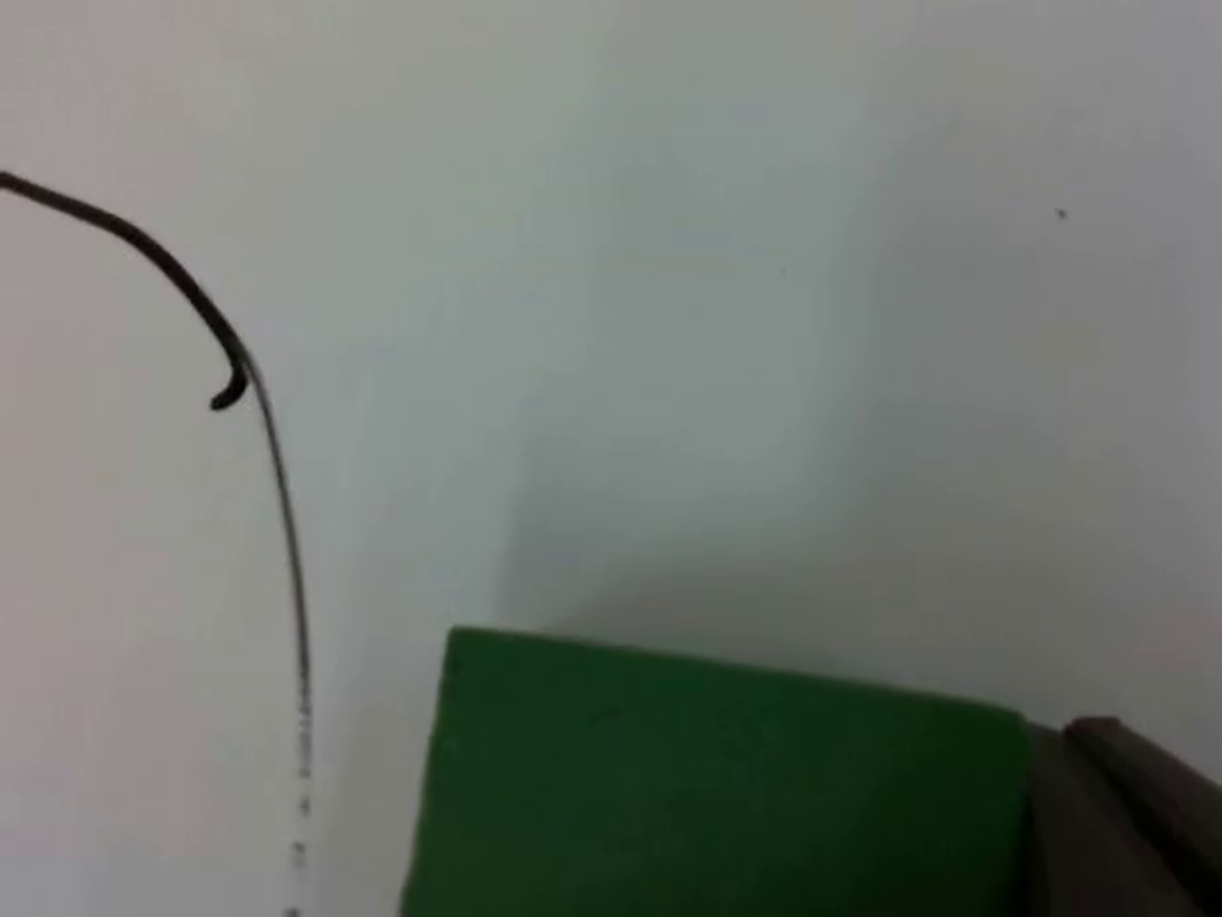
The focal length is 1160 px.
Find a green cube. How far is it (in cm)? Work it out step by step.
Pixel: (707, 782)
Endpoints: (425, 771), (1028, 811)
Size in the image = sqrt((1028 - 425)^2 + (811 - 771)^2) = 604 px
True size: about 5.1 cm
Distance from the camera = focal length * true size / size in the image = 1160 * 5.1 / 604 = 9.8 cm
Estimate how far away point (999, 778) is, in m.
0.099
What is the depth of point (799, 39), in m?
0.168
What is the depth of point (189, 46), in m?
0.174
